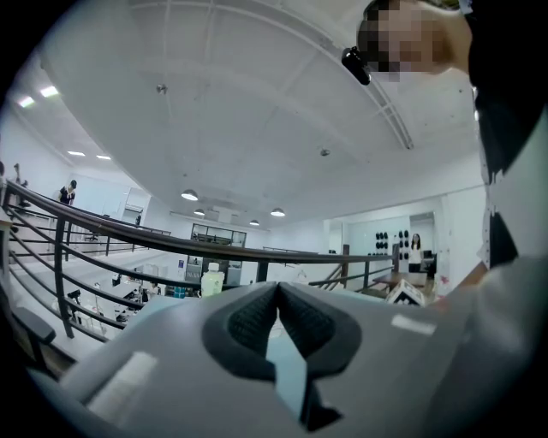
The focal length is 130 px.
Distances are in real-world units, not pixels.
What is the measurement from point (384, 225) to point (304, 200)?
11.227 ft

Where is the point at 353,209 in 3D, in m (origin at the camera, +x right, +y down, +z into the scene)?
(2.194, -0.306, 3.480)

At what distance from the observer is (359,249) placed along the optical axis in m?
4.953

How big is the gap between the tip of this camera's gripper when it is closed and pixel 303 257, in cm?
81.7

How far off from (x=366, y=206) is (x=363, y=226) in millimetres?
2276

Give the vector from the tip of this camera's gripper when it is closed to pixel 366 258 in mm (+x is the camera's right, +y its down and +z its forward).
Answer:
(1105, 443, 1296)

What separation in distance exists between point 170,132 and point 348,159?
5.079 m

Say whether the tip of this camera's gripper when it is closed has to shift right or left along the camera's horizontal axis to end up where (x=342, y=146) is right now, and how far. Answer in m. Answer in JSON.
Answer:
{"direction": "right", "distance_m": 1.641}

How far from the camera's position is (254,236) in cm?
729.3

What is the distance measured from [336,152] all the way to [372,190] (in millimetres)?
1420

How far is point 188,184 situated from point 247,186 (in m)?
2.741

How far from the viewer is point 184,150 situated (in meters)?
3.228

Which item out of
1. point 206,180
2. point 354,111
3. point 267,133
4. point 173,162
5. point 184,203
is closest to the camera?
point 354,111

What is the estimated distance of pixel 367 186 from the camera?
3.128 metres

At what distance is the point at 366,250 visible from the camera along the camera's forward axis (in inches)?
185.42

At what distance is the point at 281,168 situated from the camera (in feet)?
13.599

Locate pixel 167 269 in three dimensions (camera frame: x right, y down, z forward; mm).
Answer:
(-6474, 2896, 5880)

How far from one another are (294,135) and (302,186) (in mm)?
2458

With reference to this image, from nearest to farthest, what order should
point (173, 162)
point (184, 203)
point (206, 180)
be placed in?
point (173, 162) < point (206, 180) < point (184, 203)

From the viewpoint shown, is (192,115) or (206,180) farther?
(206,180)

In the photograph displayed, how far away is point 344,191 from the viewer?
12.321 ft

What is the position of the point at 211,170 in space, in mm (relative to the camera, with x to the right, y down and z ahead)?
(-2494, -1839, 4355)

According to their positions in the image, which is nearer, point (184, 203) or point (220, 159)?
point (220, 159)

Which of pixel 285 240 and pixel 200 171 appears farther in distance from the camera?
pixel 285 240

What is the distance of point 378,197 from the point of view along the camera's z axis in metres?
2.877

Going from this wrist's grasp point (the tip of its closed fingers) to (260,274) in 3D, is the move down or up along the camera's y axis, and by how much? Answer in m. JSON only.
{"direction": "down", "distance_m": 0.287}

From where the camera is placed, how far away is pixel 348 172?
3.646 meters
